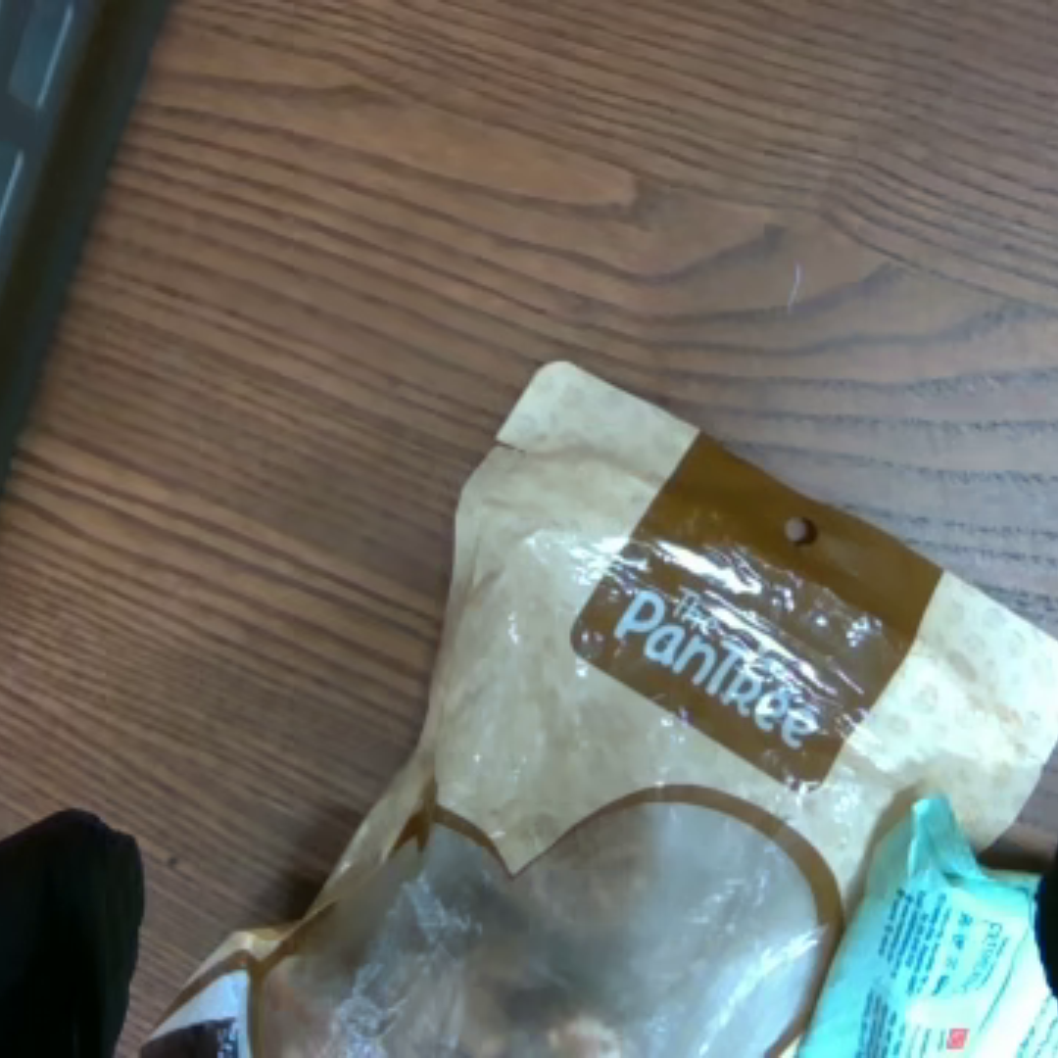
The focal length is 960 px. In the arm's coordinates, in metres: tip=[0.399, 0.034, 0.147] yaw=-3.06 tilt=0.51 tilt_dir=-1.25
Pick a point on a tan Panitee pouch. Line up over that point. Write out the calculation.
Tan Panitee pouch: at (724, 677)
Spot straight below the gripper: (646, 700)
Gap right in the picture ≈ 0.019 m
Gap up in the picture ≈ 0.006 m
Picture right, in the arm's axes = (cos(yaw), sin(yaw)) = (cos(-3.06), sin(-3.06)) = (-0.997, -0.082)
Picture up, in the arm's axes = (-sin(yaw), cos(yaw)) = (0.082, -0.997)
Move = gap right × picture right + gap up × picture up = 0.019 × (-0.997, -0.082) + 0.006 × (0.082, -0.997) = (-0.018, -0.008) m
Goal = tip + move = (0.399, 0.034) + (-0.018, -0.008) = (0.381, 0.026) m
Distance to move = √((-0.018)² + (-0.008)²) = 0.01970 m
Lined up already (within 0.02 m)? 0.01970 < 0.02, so yes
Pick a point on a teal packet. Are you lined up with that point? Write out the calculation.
Teal packet: at (938, 988)
Spot straight below the gripper: (646, 700)
Gap right in the picture ≈ 0.064 m
Gap up in the picture ≈ -0.060 m
Picture right, in the arm's axes = (cos(yaw), sin(yaw)) = (cos(-3.06), sin(-3.06)) = (-0.997, -0.082)
Picture up, in the arm's axes = (-sin(yaw), cos(yaw)) = (0.082, -0.997)
Move = gap right × picture right + gap up × picture up = 0.064 × (-0.997, -0.082) + (-0.060) × (0.082, -0.997) = (-0.069, 0.055) m
Goal = tip + move = (0.399, 0.034) + (-0.069, 0.055) = (0.330, 0.089) m
Distance to move = √((-0.069)² + 0.055²) = 0.088 m
Lined up (within 0.02 m)? 0.088 ≥ 0.02, so no
